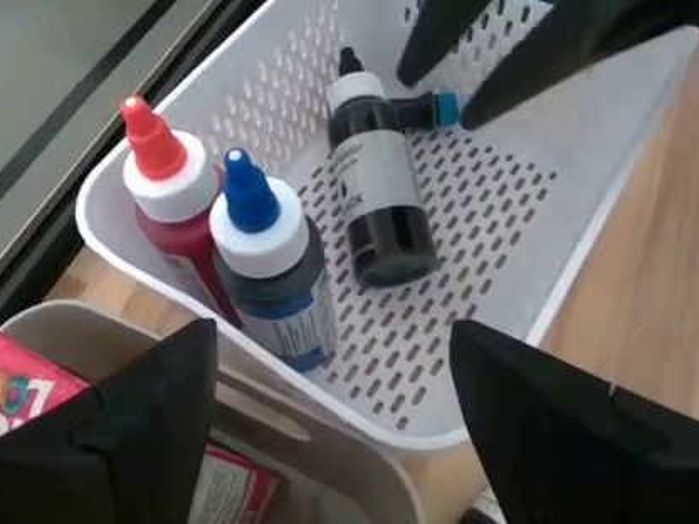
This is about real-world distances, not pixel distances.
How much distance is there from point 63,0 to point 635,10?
210.9cm

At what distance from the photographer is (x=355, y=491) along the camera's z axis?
19.0 centimetres

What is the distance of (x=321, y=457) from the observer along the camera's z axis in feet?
0.581

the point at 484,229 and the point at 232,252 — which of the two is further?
the point at 484,229

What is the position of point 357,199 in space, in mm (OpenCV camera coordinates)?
(2, -28, 240)

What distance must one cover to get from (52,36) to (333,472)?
1.949m

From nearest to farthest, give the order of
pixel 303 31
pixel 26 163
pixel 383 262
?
pixel 383 262 → pixel 303 31 → pixel 26 163

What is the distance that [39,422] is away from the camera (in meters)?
0.062

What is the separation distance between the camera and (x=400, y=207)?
23.4cm

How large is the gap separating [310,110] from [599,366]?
0.176 metres

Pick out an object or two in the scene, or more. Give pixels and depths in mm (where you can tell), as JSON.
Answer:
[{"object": "black bottle", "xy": [378, 172], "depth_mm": 242}, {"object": "white mesh basket", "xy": [536, 232]}, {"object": "red-capped bottle", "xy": [158, 182], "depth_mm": 153}, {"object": "blue-capped bottle", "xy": [268, 257], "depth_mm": 147}]

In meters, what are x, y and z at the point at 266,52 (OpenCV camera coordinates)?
(-0.037, -0.092, 0.236)

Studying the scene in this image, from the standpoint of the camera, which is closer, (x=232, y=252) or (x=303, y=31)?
(x=232, y=252)

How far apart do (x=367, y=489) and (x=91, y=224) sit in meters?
0.126

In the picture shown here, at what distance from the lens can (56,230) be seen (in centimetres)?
25.1

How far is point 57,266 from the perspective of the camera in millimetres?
252

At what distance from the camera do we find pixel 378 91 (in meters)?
0.270

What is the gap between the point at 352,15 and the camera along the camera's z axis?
0.276 metres
